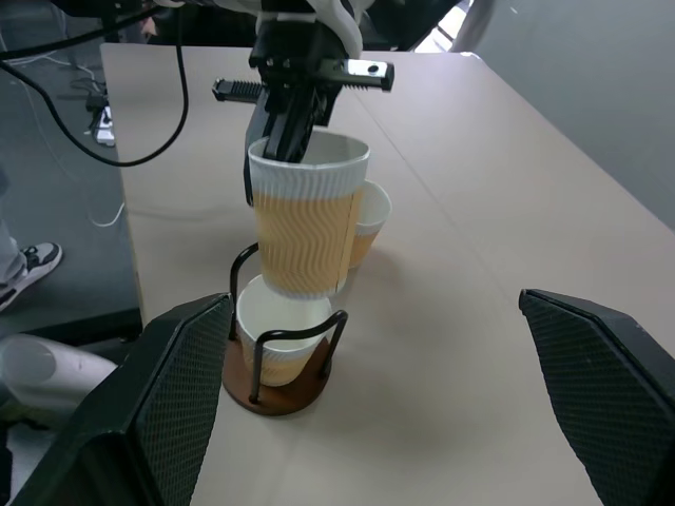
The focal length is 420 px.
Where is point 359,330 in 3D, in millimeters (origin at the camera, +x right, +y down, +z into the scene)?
(27, 77, 418)

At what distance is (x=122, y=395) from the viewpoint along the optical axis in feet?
0.20

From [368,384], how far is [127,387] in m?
0.34

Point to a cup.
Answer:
[281,313]

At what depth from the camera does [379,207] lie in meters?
0.43

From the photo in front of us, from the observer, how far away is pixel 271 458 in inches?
13.05

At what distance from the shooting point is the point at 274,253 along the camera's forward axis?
24.7 centimetres

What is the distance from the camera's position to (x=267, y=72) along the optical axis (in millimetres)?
236

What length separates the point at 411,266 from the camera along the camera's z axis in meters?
0.49

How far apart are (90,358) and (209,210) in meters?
0.27

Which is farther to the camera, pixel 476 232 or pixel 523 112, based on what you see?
pixel 523 112

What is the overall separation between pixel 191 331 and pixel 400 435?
0.33 meters

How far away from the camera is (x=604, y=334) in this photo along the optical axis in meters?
0.07

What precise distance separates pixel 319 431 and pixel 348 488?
0.05 metres

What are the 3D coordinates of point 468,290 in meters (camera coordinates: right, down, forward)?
(0.159, 0.043, 0.483)

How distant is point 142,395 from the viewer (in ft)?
0.20

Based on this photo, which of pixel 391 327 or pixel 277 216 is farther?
pixel 391 327

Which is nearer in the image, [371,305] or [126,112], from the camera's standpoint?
[371,305]
